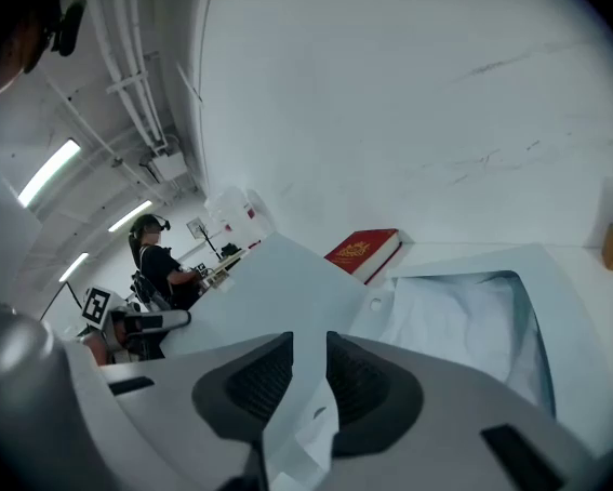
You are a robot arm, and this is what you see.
distance between the surface at x=198, y=326 and the surface at x=347, y=193: 48 cm.
distance between the surface at x=200, y=196 and the surface at x=177, y=151: 211 cm.
distance between the surface at x=234, y=227 and the surface at x=283, y=171: 61 cm.
the surface at x=177, y=151 compared to the surface at x=234, y=227, nearer: The surface at x=234, y=227.
depth at the surface at x=198, y=326: 23 cm.
the surface at x=200, y=196 to the surface at x=364, y=109 depth separation: 381 cm.
camera range to the surface at x=347, y=193: 47 cm.
